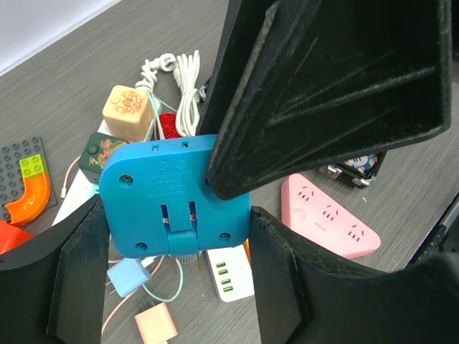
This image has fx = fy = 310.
Operator: Are my finger tips less than 50cm off from the white power strip @ <227, 259>? True or false?
Robot: True
Operator: Tell me the sideways distance I'd have to cover to line up with the blue plug @ <168, 216>. Measure in centimetres.
Robot: left 0.7
Operator: Depth estimate for the blue plug @ <168, 216>, please. Measure in centimetres. Digits only.
Robot: 13.8
